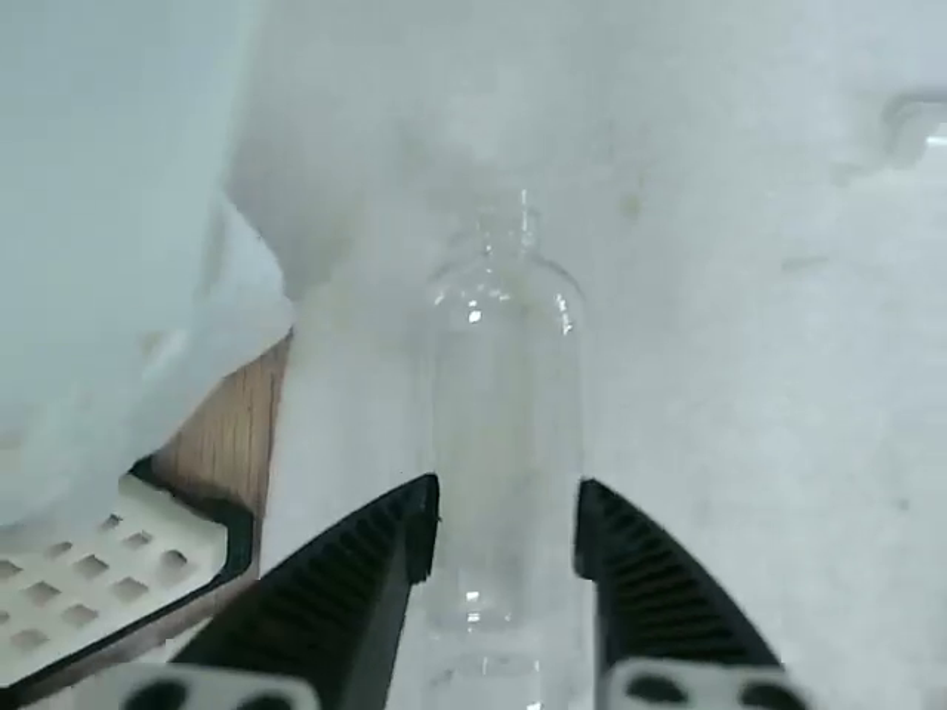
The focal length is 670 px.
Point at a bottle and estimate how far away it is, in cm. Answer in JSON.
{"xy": [500, 373], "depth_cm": 15.3}
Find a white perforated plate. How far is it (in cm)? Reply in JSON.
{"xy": [74, 592], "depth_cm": 14.6}
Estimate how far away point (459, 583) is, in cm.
15.9
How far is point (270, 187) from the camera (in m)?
0.14
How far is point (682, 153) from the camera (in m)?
0.15
